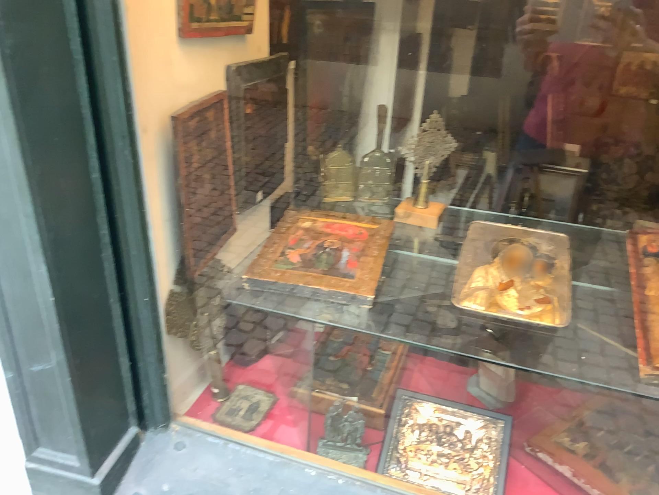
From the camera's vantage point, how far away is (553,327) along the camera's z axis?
971 millimetres

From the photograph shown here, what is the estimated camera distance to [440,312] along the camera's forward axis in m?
1.05

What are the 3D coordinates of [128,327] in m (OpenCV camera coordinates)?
(-0.41, 0.17, 1.14)

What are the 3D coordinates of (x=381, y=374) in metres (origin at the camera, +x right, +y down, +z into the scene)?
(0.11, 0.24, 1.04)

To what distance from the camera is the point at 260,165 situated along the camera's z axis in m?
0.93

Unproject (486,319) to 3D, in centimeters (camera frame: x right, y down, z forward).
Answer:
(31, 14, 104)

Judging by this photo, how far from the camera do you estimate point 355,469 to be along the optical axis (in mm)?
1189

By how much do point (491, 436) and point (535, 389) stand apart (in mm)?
232

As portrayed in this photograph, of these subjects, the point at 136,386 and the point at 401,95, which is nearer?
the point at 401,95

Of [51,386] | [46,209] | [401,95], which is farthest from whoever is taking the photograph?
[51,386]

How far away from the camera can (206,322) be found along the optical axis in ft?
4.58

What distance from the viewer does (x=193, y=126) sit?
1163 mm

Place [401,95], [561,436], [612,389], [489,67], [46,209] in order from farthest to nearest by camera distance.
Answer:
[561,436] > [612,389] > [46,209] > [401,95] > [489,67]

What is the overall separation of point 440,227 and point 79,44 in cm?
66

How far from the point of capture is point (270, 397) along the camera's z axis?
4.67 feet

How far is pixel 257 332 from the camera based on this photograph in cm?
141

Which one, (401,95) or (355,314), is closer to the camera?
(401,95)

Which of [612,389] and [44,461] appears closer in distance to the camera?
[612,389]

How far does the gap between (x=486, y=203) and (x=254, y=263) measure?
1.65ft

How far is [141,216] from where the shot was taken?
42.6 inches

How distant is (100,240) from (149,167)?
173mm

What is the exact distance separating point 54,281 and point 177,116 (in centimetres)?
42

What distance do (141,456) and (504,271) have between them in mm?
885
